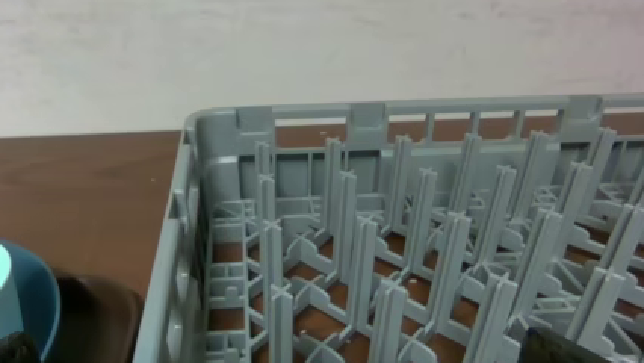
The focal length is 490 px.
Would pixel (454, 244) be farther from the viewpoint than pixel (448, 170)?
no
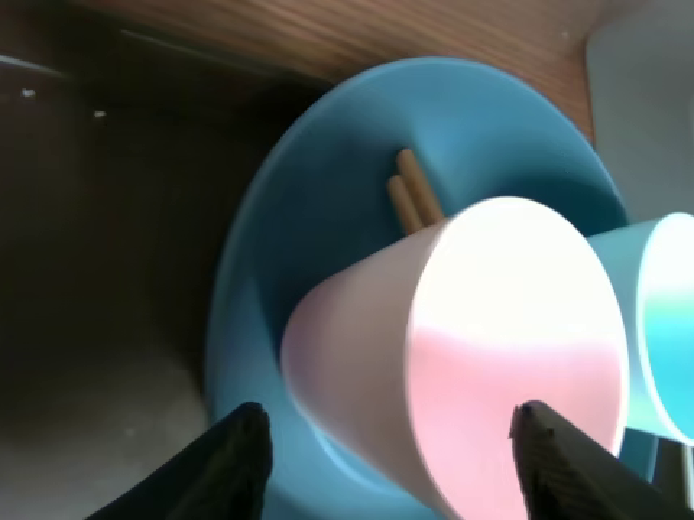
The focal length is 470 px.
Would pixel (200, 166) be farther from the viewpoint than pixel (505, 220)?
yes
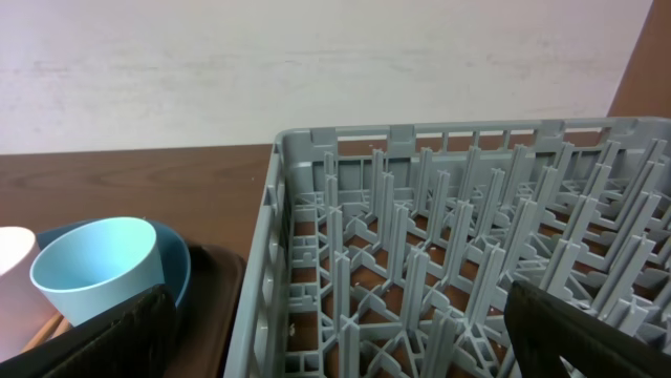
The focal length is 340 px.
Would pixel (310, 163) be farther from the viewpoint than pixel (359, 273)?
yes
